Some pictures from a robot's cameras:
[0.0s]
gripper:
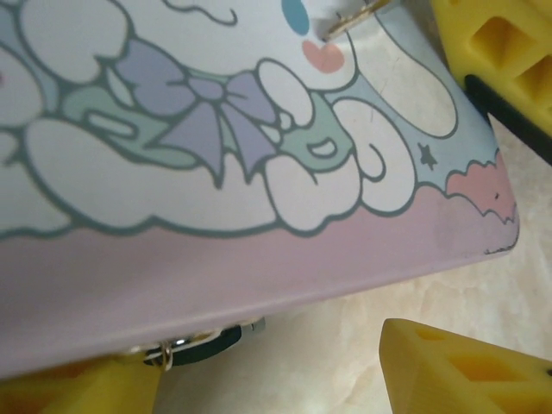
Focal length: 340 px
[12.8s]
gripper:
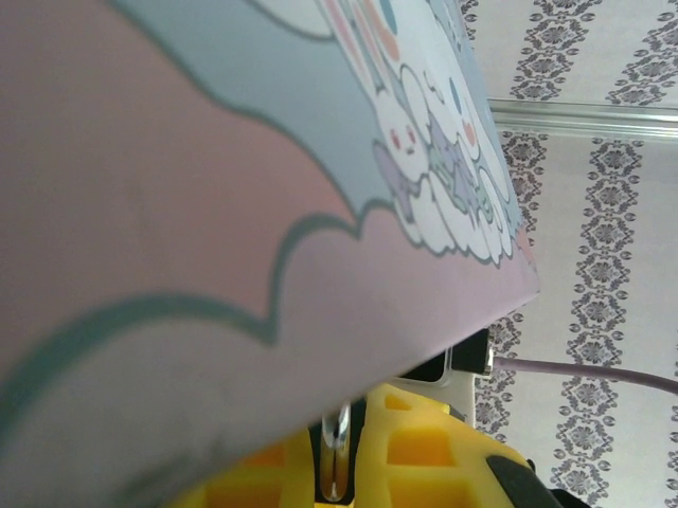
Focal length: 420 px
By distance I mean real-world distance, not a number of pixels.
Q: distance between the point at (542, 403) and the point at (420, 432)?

about 62.8 cm

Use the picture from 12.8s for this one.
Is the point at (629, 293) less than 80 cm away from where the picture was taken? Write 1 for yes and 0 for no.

1

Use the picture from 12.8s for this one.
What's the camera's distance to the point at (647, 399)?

about 56.6 cm

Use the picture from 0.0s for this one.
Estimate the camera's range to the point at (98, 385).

about 6.0 cm

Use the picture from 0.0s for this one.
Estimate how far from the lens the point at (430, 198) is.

about 6.4 cm

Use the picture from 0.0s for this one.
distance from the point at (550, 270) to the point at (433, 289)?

about 17.2 cm

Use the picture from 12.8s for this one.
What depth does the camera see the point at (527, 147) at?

about 68.1 cm

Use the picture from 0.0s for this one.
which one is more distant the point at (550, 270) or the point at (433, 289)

the point at (550, 270)

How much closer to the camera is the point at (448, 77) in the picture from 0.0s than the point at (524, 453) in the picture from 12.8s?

50.8 cm

